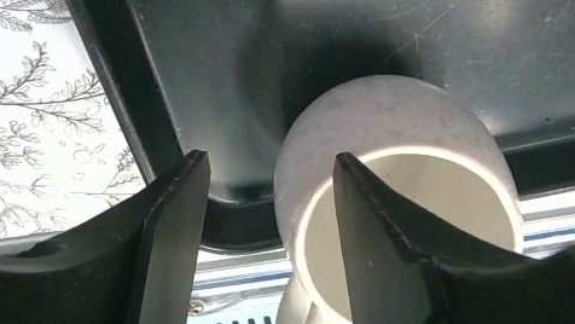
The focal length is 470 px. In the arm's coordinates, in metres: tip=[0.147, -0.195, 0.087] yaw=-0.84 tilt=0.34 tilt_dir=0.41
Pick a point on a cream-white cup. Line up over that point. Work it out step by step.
Cream-white cup: at (427, 145)
Where the gripper would land: (252, 54)
Gap right in the image ≈ 0.054 m
Gap up in the image ≈ 0.000 m
Image right, in the arm's axes = (cos(yaw), sin(yaw)) = (cos(-0.84), sin(-0.84)) = (0.667, -0.745)
Image up, in the arm's axes = (-sin(yaw), cos(yaw)) = (0.745, 0.667)
Move = gap right · image right + gap up · image up = 0.054 · (0.667, -0.745) + 0.000 · (0.745, 0.667) = (0.036, -0.040) m
Target = tip + move = (0.147, -0.195) + (0.036, -0.040) = (0.183, -0.235) m
Length of the move = √(0.036² + (-0.040)²) = 0.054 m
Lined up to begin with (within 0.02 m)? 0.054 ≥ 0.02, so no
